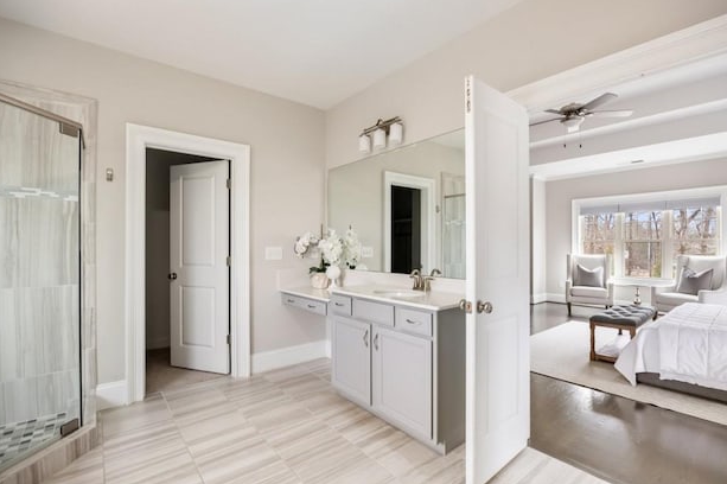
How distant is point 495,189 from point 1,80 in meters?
3.23

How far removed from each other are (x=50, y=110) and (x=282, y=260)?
211 cm

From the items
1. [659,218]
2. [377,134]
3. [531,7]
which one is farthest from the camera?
[659,218]

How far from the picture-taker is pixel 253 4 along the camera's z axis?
2.26m

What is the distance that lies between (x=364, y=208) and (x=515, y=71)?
1760 millimetres

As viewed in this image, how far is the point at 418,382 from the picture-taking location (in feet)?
7.11

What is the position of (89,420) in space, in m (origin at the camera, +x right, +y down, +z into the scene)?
(-1.77, 1.15, 2.31)

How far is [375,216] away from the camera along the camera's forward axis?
3.41 meters

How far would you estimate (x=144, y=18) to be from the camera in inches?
95.0

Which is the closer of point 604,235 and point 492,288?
point 492,288

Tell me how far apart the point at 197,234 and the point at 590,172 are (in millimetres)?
7040

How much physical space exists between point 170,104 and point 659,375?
15.7 feet

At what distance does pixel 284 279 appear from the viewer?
3.70 meters

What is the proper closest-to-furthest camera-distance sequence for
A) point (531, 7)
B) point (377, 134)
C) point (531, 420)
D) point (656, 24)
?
point (656, 24) < point (531, 7) < point (531, 420) < point (377, 134)

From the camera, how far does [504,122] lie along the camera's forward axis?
195 cm

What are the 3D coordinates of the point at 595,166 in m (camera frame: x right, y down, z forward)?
(4.16, -1.34, 6.38)

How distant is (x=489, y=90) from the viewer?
1834 mm

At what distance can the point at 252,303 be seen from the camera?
3486 millimetres

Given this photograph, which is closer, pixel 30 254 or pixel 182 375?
pixel 30 254

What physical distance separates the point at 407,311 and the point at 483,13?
198 cm

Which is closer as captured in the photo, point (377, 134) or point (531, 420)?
point (531, 420)

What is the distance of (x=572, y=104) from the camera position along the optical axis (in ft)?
11.9

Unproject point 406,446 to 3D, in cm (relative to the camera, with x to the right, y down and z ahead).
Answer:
(26, 126, 219)
